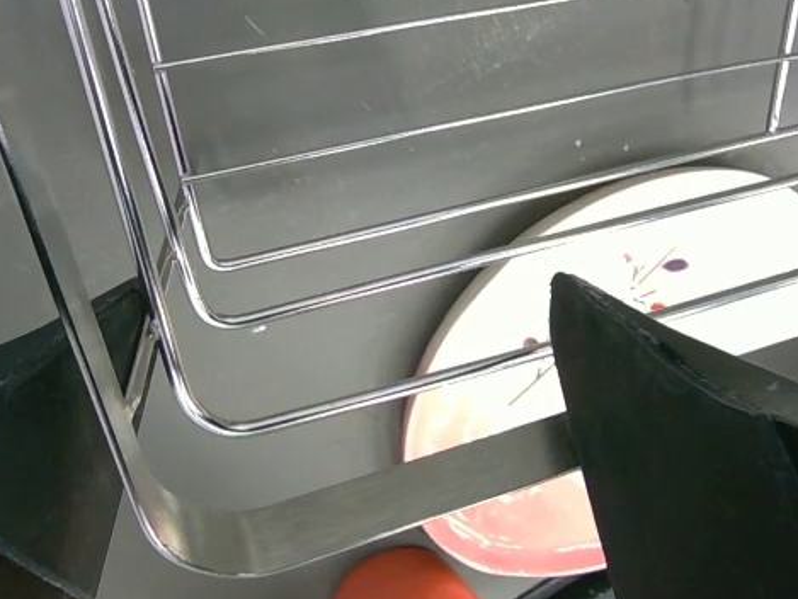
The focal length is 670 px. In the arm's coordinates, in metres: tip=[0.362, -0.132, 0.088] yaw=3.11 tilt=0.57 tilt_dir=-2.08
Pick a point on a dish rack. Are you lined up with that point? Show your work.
Dish rack: pixel (290, 533)
Going straight down, the gripper lands at: (293, 190)
Error right in the image ~ -0.023 m
Error up in the image ~ -0.021 m
Image right, in the arm's axes = (cos(yaw), sin(yaw)) = (cos(3.11), sin(3.11)) = (-1.000, 0.032)
Image up, in the arm's axes = (-sin(yaw), cos(yaw)) = (-0.032, -1.000)
Move = error right * image right + error up * image up = -0.023 * (-1.000, 0.032) + (-0.021) * (-0.032, -1.000) = (0.024, 0.020) m
Goal = tip + move = (0.362, -0.132) + (0.024, 0.020) = (0.386, -0.112) m
Length of the move = sqrt(0.024**2 + 0.020**2) = 0.031 m
Lined up (within 0.02 m)? 0.031 >= 0.02, so no
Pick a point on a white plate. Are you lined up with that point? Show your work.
White plate: pixel (671, 261)
Going straight down, the gripper lands at: (293, 190)
Error right in the image ~ 0.151 m
Error up in the image ~ -0.046 m
Image right, in the arm's axes = (cos(yaw), sin(yaw)) = (cos(3.11), sin(3.11)) = (-1.000, 0.032)
Image up, in the arm's axes = (-sin(yaw), cos(yaw)) = (-0.032, -1.000)
Move = error right * image right + error up * image up = 0.151 * (-1.000, 0.032) + (-0.046) * (-0.032, -1.000) = (-0.150, 0.051) m
Goal = tip + move = (0.362, -0.132) + (-0.150, 0.051) = (0.212, -0.081) m
Length of the move = sqrt((-0.150)**2 + 0.051**2) = 0.158 m
Lined up (within 0.02 m)? 0.158 >= 0.02, so no
